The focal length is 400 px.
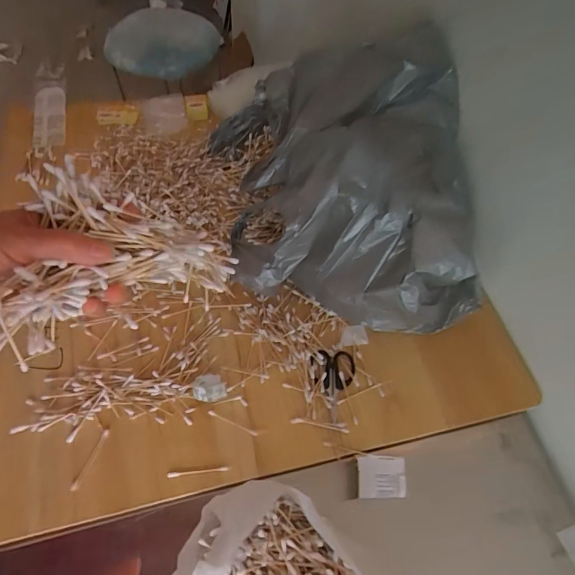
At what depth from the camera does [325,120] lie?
0.56m

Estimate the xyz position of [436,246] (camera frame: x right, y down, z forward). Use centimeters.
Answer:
(18.3, -5.0, 48.7)

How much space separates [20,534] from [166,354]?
250mm

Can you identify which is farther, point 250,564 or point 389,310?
point 389,310

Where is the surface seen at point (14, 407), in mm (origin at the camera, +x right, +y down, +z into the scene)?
(-348, 153, 503)

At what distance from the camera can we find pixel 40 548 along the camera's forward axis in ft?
1.69

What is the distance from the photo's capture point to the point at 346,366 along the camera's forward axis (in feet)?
1.81

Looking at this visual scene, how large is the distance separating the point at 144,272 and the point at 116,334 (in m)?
0.31

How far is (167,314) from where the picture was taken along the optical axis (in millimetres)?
587

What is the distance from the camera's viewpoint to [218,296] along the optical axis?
60.0 cm

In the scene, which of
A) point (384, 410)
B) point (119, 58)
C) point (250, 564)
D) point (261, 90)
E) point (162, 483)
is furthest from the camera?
point (119, 58)

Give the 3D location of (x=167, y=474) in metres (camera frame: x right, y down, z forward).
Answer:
(-0.145, 0.225, 0.477)

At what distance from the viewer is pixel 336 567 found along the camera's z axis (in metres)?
0.40

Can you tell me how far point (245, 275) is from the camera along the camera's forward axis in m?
0.53

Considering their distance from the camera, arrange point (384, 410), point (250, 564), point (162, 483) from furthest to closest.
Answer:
point (384, 410), point (162, 483), point (250, 564)

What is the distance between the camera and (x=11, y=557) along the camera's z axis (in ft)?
1.65

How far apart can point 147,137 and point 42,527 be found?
63.5cm

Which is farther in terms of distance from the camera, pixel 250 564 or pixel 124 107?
pixel 124 107

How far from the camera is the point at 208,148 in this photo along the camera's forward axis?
739 mm

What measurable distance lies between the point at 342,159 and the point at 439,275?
0.592 ft

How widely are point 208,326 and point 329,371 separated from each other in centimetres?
18.5

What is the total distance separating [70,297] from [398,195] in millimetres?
382
